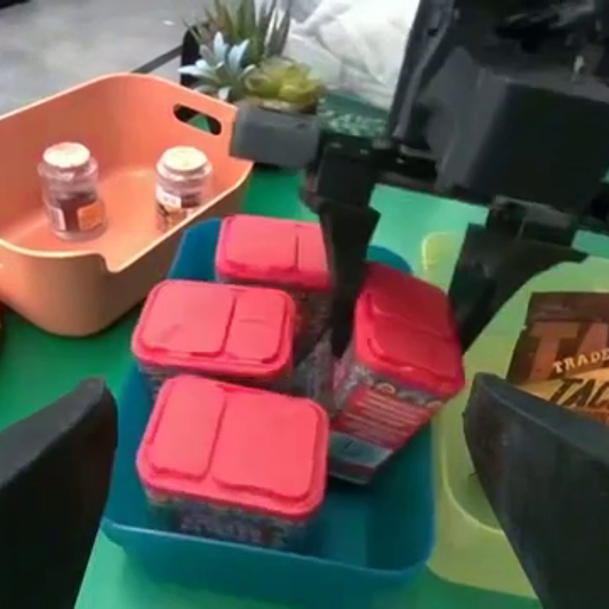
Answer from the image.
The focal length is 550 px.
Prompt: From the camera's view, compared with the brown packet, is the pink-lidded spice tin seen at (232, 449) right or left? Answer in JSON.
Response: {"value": "left"}

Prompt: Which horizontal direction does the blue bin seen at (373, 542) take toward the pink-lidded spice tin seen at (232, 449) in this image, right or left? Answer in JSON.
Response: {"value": "left"}

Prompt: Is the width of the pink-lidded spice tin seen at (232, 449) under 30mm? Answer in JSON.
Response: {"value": false}

